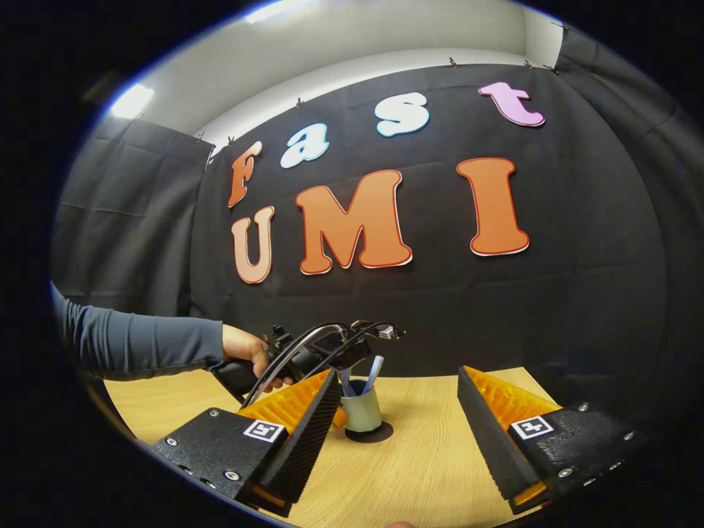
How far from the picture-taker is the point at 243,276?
2.807ft

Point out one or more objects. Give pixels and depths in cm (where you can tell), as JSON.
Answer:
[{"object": "grey sleeve", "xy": [136, 341]}, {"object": "dark round coaster", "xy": [369, 434], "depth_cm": 30.6}]

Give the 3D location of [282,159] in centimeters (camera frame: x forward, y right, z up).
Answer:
(78.9, -28.0, 44.3)

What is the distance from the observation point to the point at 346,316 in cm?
64.1

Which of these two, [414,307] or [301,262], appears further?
[301,262]

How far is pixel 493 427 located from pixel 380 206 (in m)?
0.583

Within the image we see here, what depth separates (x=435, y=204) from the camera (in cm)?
52.6

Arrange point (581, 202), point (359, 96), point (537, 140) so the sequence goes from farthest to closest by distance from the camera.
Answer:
point (359, 96) > point (537, 140) > point (581, 202)

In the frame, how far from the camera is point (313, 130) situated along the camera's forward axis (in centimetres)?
73.7

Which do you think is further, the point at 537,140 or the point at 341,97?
the point at 341,97

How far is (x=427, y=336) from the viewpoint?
53.9 centimetres

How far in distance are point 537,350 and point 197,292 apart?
49.83 inches

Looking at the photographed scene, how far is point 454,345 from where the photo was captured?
1.667 feet

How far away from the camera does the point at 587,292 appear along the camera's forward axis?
13.39 inches

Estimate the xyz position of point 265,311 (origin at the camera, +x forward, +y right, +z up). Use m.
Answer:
(0.797, -0.319, -0.187)

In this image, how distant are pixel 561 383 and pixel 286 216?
0.998 meters

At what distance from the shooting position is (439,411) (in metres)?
0.347

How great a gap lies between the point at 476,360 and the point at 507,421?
52.4 centimetres
